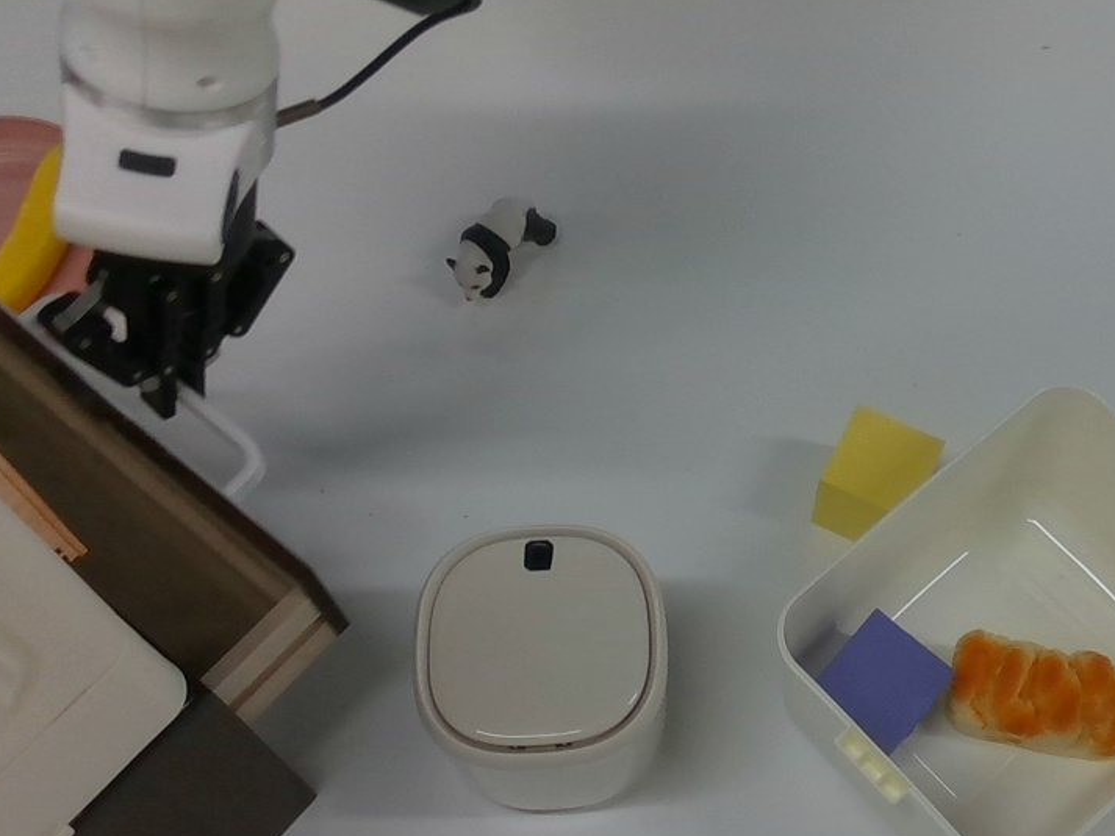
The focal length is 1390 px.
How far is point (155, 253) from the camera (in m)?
0.564
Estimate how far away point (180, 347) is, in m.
0.742
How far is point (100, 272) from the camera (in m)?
0.657
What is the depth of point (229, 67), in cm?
56.3
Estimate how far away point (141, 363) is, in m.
0.709
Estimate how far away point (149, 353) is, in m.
0.707
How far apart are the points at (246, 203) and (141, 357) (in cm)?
12.1
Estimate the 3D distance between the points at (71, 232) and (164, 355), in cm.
16.2
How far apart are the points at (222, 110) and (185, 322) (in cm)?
19.0
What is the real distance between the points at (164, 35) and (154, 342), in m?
0.203
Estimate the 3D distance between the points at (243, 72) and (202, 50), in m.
0.023
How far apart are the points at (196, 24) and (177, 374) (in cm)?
27.3
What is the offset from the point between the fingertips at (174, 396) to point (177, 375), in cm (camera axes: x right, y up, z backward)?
0.2, 1.1, 0.1
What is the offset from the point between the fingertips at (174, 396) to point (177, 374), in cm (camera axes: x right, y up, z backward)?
0.2, 1.2, 0.1
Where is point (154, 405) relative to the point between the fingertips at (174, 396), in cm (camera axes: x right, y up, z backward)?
-0.3, -0.6, 1.9
